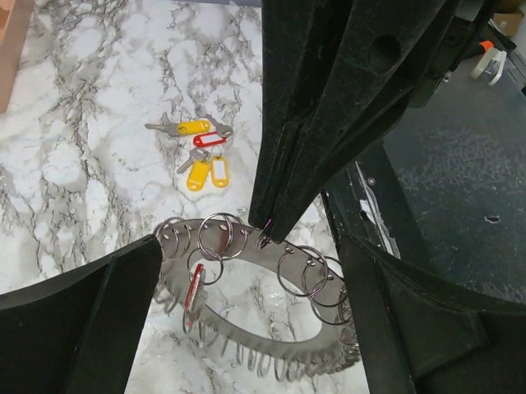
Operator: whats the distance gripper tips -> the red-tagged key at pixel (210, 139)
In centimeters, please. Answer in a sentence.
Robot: Measured from the fingertips, the red-tagged key at pixel (210, 139) is 34.1 cm away.
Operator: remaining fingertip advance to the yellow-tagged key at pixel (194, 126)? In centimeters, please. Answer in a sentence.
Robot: The approach-axis offset between the TCP and the yellow-tagged key at pixel (194, 126) is 30.4 cm.
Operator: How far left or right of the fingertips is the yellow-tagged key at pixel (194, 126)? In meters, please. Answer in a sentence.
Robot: The lateral shift required before the jaws line up with the yellow-tagged key at pixel (194, 126) is 0.095 m to the left.
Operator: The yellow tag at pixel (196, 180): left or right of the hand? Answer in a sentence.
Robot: Compared with the jaws, the yellow tag at pixel (196, 180) is off to the left.
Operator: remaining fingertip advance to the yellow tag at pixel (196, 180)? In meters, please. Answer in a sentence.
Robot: Ignoring sideways offset, the yellow tag at pixel (196, 180) is ahead of the fingertips along the gripper's axis by 0.212 m.
